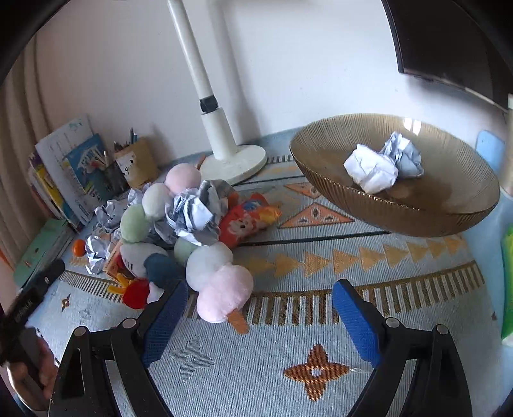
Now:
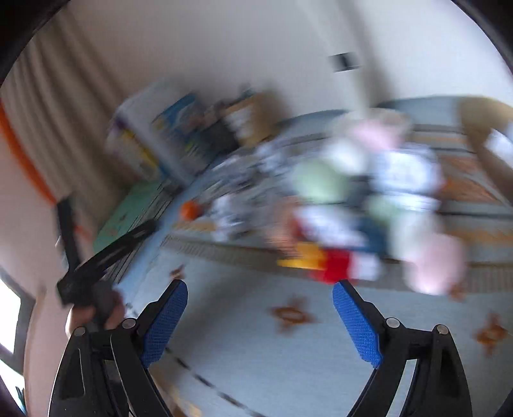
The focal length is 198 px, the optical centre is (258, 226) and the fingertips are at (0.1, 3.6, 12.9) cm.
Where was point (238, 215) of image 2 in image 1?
[99, 252]
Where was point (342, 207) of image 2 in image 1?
[148, 244]
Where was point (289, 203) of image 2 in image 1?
[120, 241]
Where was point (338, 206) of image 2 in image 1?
[144, 244]
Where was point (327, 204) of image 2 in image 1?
[136, 243]
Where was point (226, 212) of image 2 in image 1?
[90, 248]
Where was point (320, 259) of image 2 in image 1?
[127, 286]
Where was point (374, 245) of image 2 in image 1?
[162, 277]
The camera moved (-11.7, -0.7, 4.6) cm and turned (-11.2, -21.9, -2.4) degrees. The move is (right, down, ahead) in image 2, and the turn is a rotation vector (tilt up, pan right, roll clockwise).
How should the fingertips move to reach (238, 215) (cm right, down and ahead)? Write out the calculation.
In image 1: (99, 252)
Lens distortion: too large to triangulate
Estimated depth ≈ 26.4 cm
Right of the camera = (x − centre x) × depth / focal length = (238 − 258) × 26.4 / 198 = -2.7 cm
Down from the camera = (y − centre y) × depth / focal length = (215 − 226) × 26.4 / 198 = -1.5 cm
Offset = (right, down, depth) − fingertips = (-2.7, -1.5, 26.4) − (0.1, 3.6, 12.9) = (-2.8, -5.1, 13.5) cm
Between the fingers? no
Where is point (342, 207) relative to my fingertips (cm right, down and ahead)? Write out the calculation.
In image 1: (148, 244)
Lens distortion: too large to triangulate
Estimated depth ≈ 15.9 cm
Right of the camera ≈ 7.2 cm
Down from the camera ≈ -1.7 cm
Offset = (right, down, depth) − fingertips = (7.2, -1.7, 15.9) − (0.1, 3.6, 12.9) = (7.1, -5.3, 3.0) cm
Between the fingers? no
